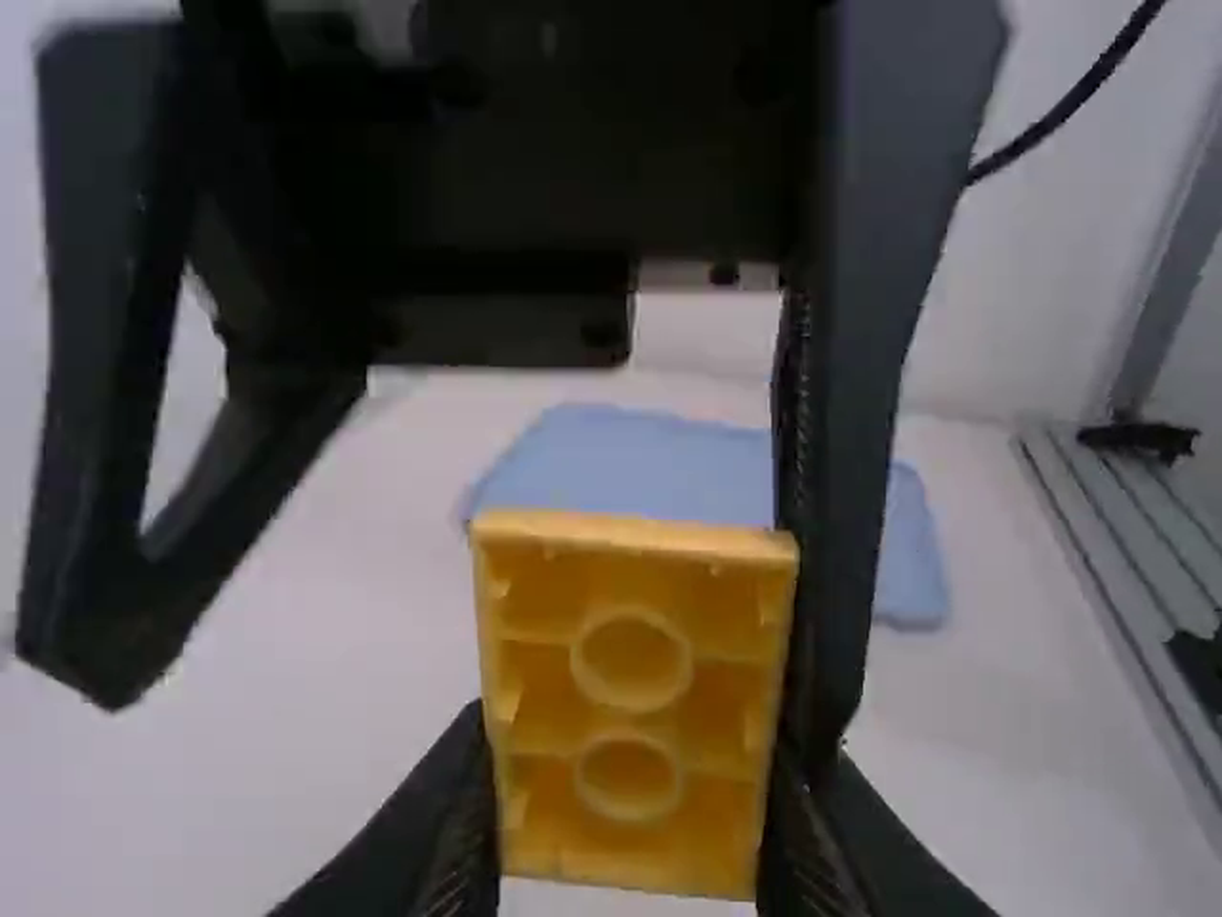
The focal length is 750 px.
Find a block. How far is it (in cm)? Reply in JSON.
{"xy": [634, 635], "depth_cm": 7.6}
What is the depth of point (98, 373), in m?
0.078
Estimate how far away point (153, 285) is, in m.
0.084
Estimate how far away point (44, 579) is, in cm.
7.3
